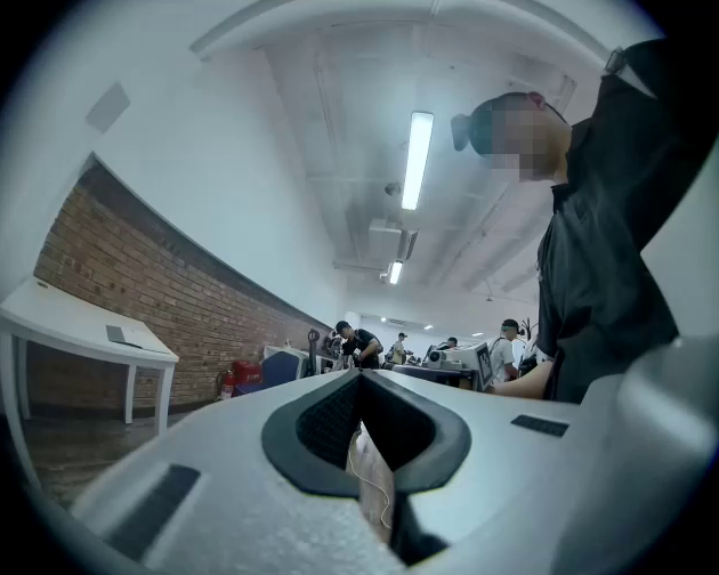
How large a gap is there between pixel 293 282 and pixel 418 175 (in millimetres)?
2206

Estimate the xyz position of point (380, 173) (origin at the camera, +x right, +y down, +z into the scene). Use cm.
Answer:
(28.6, -152.1, 204.9)

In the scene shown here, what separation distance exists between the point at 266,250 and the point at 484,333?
207.95 inches

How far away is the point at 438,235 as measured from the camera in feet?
9.80

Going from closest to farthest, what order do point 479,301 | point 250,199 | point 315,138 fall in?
1. point 250,199
2. point 315,138
3. point 479,301

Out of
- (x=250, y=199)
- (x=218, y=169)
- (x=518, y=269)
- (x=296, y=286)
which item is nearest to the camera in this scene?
(x=218, y=169)

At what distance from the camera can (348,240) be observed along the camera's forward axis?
11.882 ft

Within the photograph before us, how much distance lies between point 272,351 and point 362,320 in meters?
3.51

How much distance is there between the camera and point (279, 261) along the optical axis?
2065 millimetres

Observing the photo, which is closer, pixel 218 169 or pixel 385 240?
pixel 218 169

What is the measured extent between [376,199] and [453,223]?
4.559ft

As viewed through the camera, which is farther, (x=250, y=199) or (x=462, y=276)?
(x=462, y=276)

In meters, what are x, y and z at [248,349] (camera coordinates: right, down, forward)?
(-1.358, 0.769, 1.833)

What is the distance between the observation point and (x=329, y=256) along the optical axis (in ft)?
12.59

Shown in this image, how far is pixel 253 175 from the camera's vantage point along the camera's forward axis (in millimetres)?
1317

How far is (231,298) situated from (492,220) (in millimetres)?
3747

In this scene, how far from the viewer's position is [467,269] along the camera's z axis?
371.4 centimetres

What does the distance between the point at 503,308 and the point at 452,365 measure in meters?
5.59

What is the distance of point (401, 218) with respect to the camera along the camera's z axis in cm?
260.0

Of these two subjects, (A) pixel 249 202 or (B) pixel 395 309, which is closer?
(A) pixel 249 202

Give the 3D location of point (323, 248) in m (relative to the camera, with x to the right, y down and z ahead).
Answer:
(-0.738, -0.810, 3.443)

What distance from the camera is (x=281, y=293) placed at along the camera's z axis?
2228mm

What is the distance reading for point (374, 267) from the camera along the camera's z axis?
4.23m
